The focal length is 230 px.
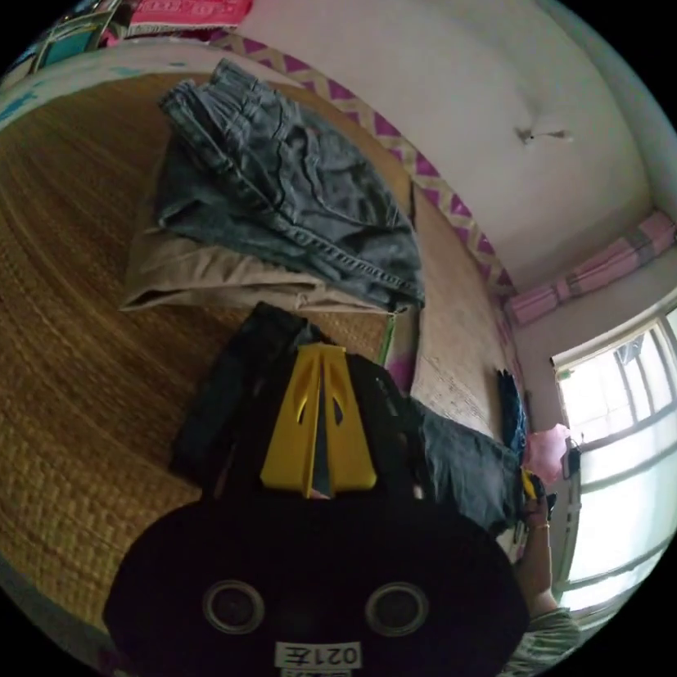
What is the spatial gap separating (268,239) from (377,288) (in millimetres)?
190

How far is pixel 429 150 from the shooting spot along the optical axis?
130.4 centimetres

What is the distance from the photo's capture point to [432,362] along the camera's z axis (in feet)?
1.732

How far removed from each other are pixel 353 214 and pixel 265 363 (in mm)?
231

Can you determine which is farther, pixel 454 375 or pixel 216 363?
pixel 454 375

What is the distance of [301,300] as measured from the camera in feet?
0.995

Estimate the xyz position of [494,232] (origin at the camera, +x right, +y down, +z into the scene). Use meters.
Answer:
(1.363, -0.925, 1.658)

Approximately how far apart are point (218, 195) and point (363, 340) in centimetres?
28.1

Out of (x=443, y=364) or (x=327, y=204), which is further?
(x=443, y=364)

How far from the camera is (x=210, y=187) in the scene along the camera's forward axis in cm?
15.8

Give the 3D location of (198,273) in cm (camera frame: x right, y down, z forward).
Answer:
(-12.8, -6.1, 18.7)

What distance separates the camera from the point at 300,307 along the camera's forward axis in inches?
11.98

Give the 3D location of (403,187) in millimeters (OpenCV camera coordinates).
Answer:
(371, -833, 1108)

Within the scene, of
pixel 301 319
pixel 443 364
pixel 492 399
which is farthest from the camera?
pixel 492 399

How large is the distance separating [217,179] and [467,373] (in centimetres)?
78.2

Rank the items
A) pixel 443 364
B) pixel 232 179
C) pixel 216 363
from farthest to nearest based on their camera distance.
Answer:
1. pixel 443 364
2. pixel 216 363
3. pixel 232 179

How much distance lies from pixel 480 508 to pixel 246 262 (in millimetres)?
769

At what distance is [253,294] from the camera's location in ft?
0.821

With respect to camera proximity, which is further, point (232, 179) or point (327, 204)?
point (327, 204)

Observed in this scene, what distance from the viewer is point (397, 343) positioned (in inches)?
18.60

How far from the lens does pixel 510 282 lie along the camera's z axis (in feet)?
6.486

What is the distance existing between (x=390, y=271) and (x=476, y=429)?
0.567m

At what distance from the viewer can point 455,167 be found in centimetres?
135.4
